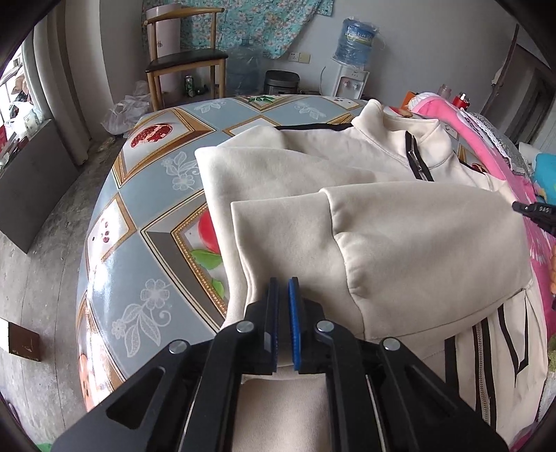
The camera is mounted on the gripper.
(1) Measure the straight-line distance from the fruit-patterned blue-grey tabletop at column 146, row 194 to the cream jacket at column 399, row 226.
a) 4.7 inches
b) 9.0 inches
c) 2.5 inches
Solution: b)
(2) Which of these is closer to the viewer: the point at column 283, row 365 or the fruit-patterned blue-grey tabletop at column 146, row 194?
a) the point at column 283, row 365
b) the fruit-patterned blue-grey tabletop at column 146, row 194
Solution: a)
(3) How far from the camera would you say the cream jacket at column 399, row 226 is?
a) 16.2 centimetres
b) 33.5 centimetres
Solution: a)
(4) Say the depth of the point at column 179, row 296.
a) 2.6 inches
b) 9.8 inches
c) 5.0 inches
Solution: c)
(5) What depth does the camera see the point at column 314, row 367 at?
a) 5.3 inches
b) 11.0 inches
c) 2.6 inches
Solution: c)
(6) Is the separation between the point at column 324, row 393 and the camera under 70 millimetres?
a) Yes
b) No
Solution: b)
